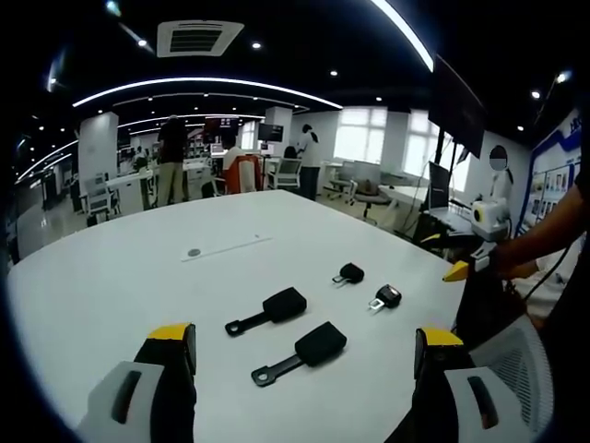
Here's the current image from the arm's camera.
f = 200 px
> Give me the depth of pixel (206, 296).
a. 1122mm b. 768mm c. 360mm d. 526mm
c
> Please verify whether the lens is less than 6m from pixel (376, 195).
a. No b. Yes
b
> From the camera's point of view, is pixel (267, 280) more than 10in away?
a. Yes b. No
a
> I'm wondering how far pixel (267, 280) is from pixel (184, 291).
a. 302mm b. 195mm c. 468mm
b
